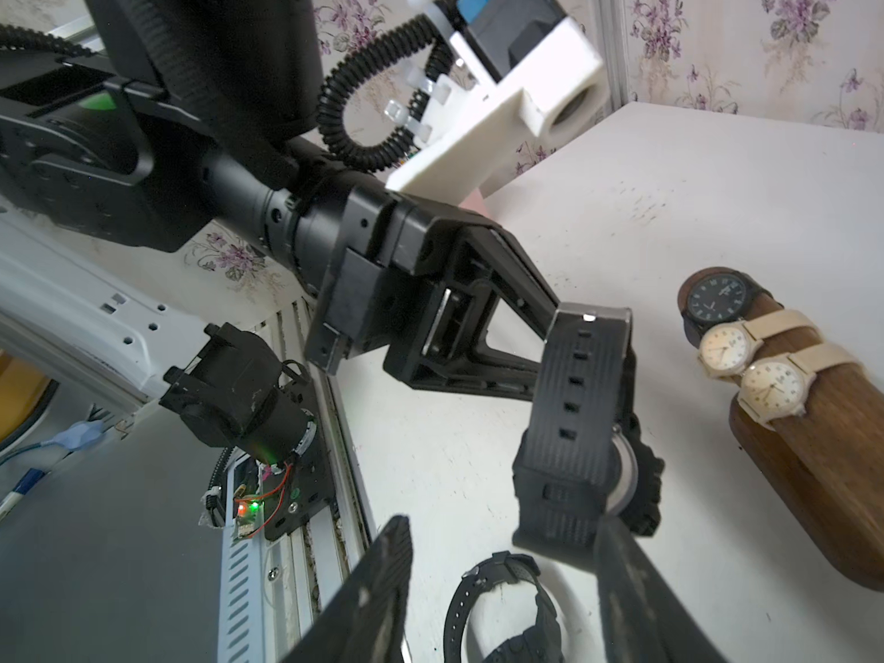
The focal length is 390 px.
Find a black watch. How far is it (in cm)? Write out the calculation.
Position in the image: (723, 294)
Opposite edges: (704, 277), (731, 321)
Apparent size = √((731 − 704)² + (321 − 277)²) = 52 px
Real size ≈ 3.8 cm
Depth = focal length × real size ÷ apparent size = 390 × 3.8 ÷ 52 = 28.5 cm
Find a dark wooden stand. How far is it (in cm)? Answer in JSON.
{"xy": [864, 475], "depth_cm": 19.0}
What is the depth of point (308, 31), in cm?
14.0
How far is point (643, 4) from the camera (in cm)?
66.7
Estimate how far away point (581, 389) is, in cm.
12.9
